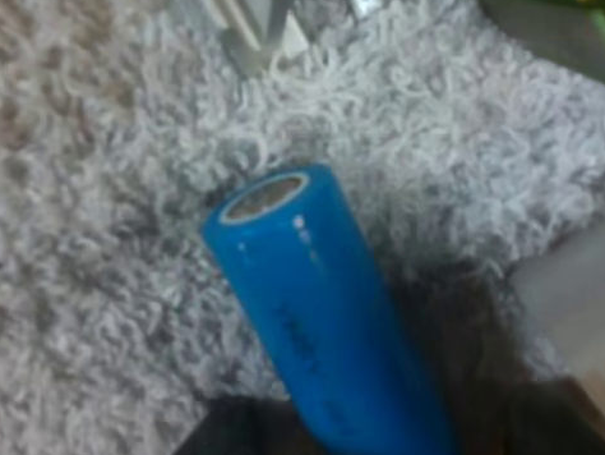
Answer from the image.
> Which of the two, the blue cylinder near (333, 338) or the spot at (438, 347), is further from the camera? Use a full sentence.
Between the blue cylinder near (333, 338) and the spot at (438, 347), the more distant from the lens is the spot at (438, 347).
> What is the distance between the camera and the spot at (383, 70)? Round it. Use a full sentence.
Along the camera's viewing axis, the spot at (383, 70) is 10 cm out.
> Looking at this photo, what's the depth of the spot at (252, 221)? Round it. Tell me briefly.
The depth at the spot at (252, 221) is 8 cm.
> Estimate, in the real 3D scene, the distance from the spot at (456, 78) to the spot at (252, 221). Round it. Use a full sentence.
distance from the spot at (456, 78) to the spot at (252, 221) is roughly 4 cm
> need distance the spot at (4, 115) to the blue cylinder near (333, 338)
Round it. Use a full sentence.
The Euclidean distance from the spot at (4, 115) to the blue cylinder near (333, 338) measures 5 cm.
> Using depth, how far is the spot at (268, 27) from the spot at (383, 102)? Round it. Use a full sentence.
The straight-line distance between the spot at (268, 27) and the spot at (383, 102) is 2 cm.
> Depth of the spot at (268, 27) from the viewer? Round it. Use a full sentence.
The camera sees the spot at (268, 27) at a depth of 9 cm.
